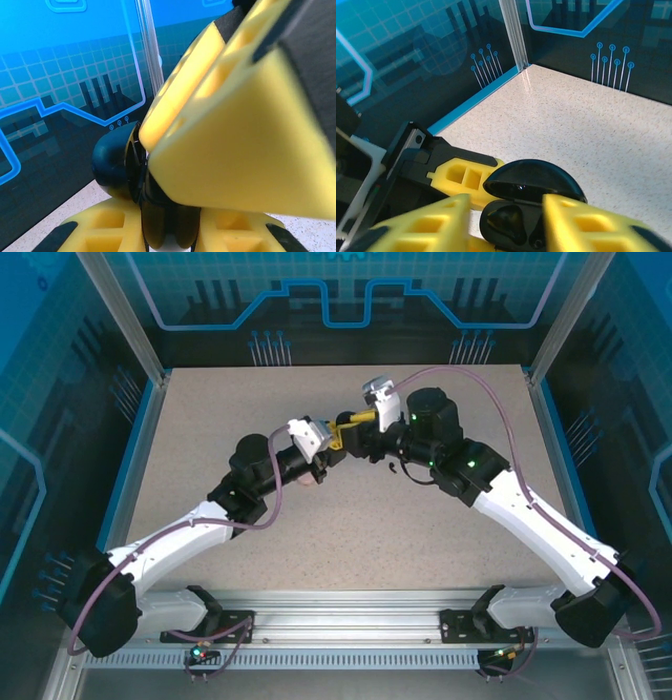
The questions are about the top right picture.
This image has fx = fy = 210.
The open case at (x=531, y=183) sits 1.5 cm from the gripper's fingertips.
